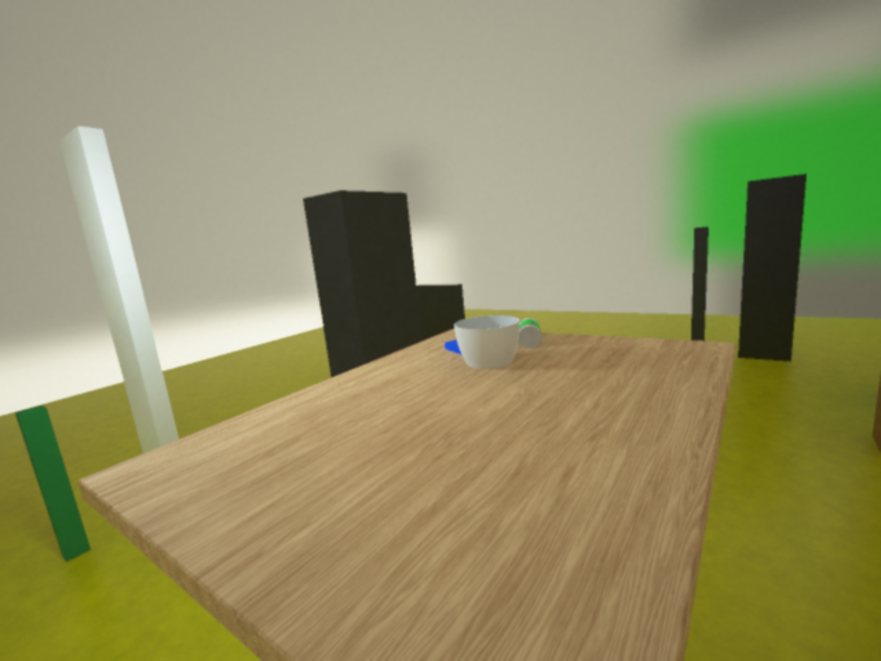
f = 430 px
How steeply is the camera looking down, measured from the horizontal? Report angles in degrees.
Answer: 12
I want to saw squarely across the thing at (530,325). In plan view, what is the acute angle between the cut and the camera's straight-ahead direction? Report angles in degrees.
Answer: 79
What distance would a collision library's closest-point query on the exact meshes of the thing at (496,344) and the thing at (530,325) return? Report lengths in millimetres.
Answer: 49
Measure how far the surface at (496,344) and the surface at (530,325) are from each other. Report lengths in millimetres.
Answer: 169
